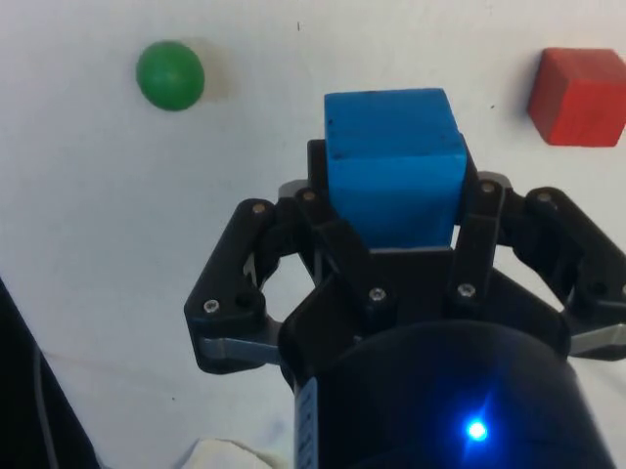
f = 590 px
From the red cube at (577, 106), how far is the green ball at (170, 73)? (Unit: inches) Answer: About 10.3 inches
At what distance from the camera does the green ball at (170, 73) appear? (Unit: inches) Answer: About 14.8 inches
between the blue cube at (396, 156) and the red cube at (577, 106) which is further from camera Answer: The red cube
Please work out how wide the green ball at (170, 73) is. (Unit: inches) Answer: About 1.7 inches
